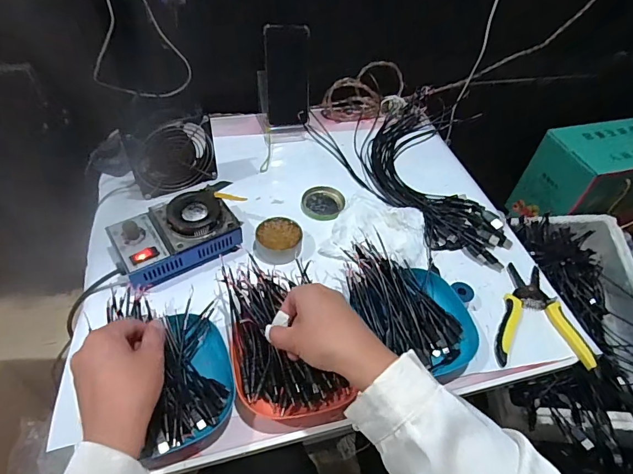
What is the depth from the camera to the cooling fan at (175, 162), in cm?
60.1
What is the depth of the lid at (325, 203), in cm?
64.1
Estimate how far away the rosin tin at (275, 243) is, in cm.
57.3
